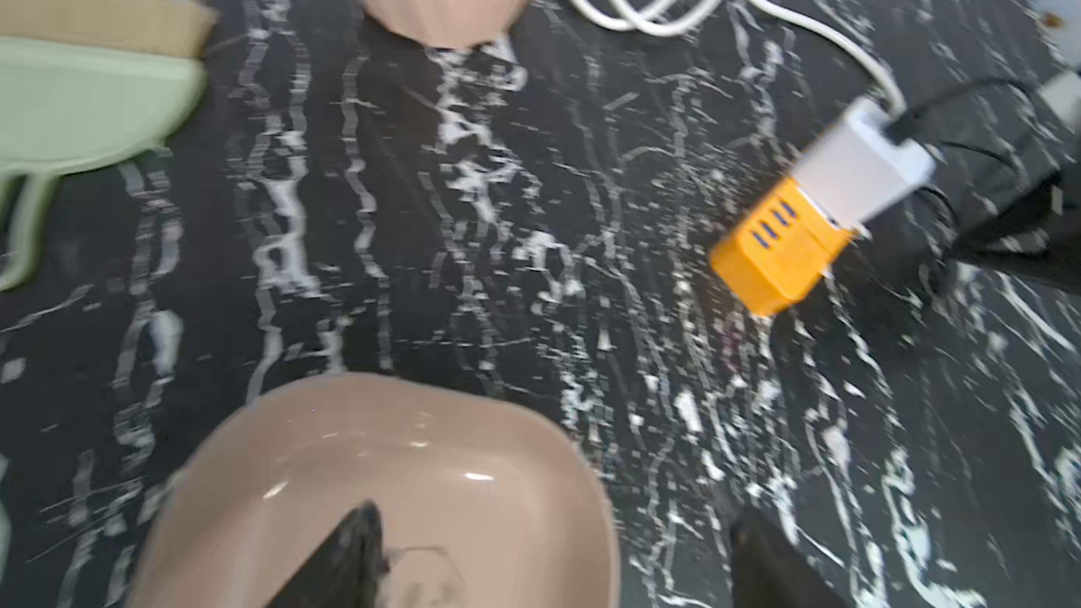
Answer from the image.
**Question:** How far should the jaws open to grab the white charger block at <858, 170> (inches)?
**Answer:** 2.0 inches

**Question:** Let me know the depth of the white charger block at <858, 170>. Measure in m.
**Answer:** 0.293 meters

